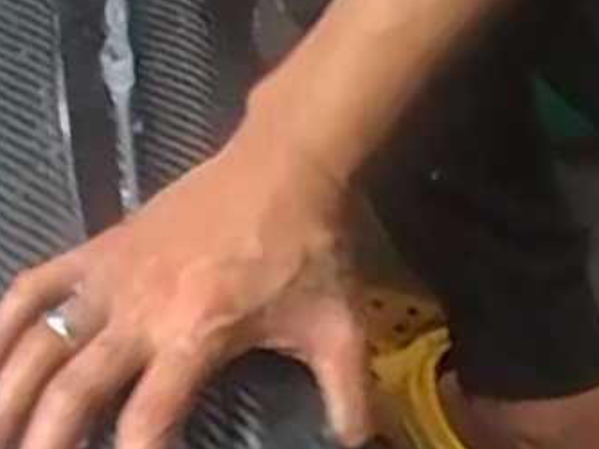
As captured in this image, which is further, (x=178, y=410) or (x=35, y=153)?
(x=35, y=153)

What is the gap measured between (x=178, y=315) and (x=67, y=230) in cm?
8.5

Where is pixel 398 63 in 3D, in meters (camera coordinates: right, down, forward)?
(0.037, -0.060, 0.466)

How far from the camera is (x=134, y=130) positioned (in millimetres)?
562

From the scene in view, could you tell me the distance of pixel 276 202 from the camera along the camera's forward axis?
463 millimetres

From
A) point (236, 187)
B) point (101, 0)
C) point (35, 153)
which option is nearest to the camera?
point (236, 187)

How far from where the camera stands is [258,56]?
0.586 metres

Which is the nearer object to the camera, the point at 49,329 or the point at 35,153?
the point at 49,329

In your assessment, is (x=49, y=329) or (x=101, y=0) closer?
(x=49, y=329)

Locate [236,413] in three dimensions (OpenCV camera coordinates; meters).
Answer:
(-0.023, 0.069, 0.459)

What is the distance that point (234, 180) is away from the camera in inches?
18.71

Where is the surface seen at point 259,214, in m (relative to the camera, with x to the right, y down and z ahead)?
(-0.015, -0.004, 0.461)

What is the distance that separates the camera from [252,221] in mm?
459

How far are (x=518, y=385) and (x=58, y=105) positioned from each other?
0.947 feet

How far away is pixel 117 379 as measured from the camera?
1.423 feet

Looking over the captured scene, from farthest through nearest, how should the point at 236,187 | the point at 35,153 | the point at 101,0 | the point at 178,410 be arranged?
the point at 101,0
the point at 35,153
the point at 236,187
the point at 178,410

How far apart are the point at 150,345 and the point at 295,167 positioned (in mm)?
87

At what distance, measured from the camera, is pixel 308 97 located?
1.550 feet

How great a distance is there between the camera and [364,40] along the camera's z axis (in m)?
0.467

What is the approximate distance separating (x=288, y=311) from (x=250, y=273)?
0.019m

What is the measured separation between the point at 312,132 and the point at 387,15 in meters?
0.052

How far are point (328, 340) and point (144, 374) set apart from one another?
69 mm

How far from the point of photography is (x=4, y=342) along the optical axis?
1.486 feet
